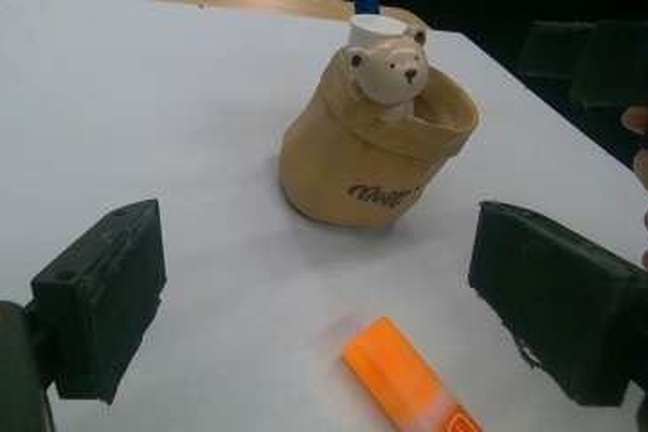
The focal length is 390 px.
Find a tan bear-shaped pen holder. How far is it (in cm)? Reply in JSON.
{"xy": [387, 121], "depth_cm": 16.7}
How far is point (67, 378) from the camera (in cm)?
6.7
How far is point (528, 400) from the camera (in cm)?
19.0
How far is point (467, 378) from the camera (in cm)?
18.7
